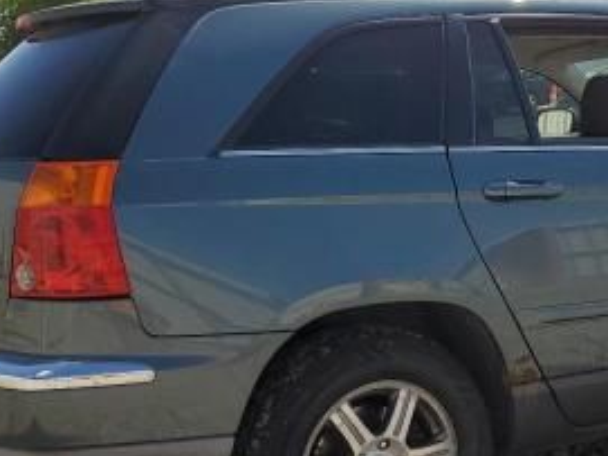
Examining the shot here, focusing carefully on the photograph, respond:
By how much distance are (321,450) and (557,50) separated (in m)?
1.64

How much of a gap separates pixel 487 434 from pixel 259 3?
1.39 meters

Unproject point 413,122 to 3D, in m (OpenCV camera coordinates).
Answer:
(0.32, -0.30, 3.28)

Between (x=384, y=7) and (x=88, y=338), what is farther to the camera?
(x=384, y=7)

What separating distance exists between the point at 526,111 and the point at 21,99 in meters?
1.46

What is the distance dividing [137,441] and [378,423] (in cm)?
67

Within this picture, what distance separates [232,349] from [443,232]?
0.67 metres

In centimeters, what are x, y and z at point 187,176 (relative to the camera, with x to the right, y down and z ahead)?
(-29, -13, 295)

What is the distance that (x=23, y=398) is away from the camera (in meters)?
2.87

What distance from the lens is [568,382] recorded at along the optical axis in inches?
133

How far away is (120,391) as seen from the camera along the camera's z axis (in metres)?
2.87

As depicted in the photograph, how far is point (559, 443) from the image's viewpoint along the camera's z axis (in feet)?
11.4

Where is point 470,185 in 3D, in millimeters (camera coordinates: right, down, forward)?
(473, -122, 3223)

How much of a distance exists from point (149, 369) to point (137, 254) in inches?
11.1

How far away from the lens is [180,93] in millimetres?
3034

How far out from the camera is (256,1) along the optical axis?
3.24m

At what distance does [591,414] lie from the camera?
3470mm

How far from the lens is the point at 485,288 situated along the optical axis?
126 inches

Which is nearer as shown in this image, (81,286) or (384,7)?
(81,286)

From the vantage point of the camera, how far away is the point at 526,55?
366cm
